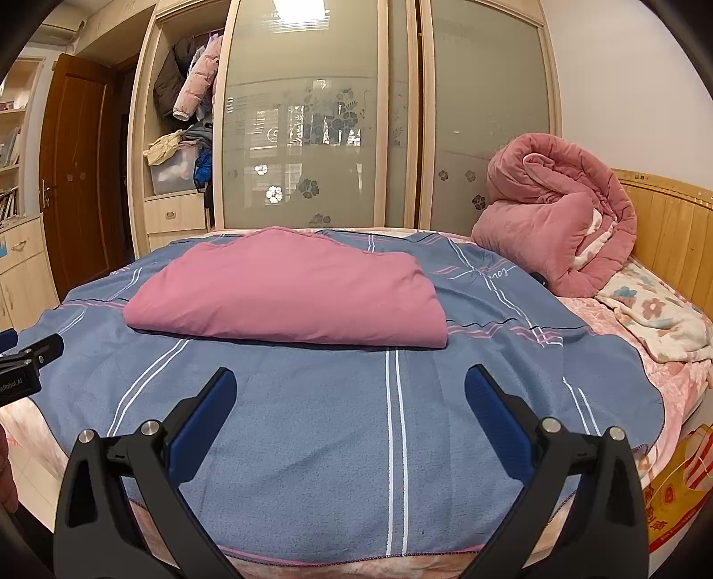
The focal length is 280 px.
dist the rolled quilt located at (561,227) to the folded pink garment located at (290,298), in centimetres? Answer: 74.6 cm
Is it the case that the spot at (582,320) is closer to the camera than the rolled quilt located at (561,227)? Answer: yep
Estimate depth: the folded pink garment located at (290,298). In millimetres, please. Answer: 385 mm
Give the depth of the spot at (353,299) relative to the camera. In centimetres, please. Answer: 39.4 cm
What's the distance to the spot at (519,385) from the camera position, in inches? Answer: 11.2 in
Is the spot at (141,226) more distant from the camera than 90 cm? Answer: yep
